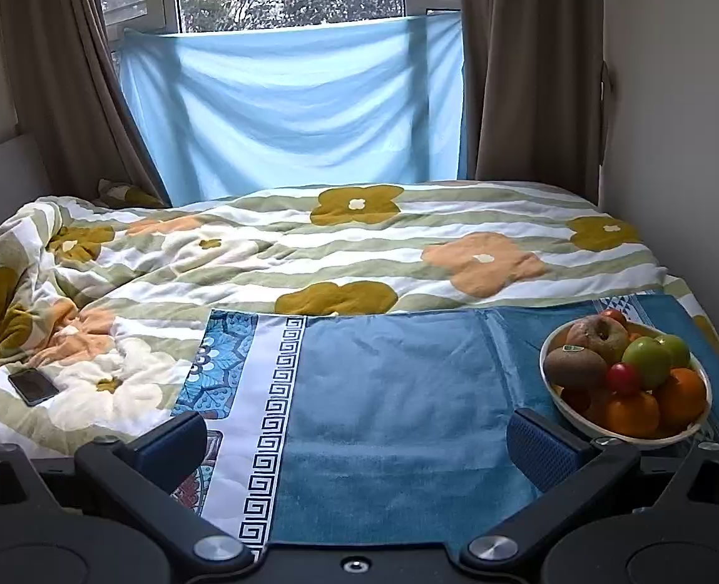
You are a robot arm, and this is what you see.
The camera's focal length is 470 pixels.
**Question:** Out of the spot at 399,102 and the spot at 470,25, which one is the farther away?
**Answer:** The spot at 399,102, it's more distant.

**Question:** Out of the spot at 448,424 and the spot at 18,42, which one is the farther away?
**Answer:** The spot at 18,42, it's more distant.

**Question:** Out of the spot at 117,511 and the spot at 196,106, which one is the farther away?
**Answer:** The spot at 196,106, it's more distant.

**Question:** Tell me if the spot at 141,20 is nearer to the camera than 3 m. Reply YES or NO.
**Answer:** YES.

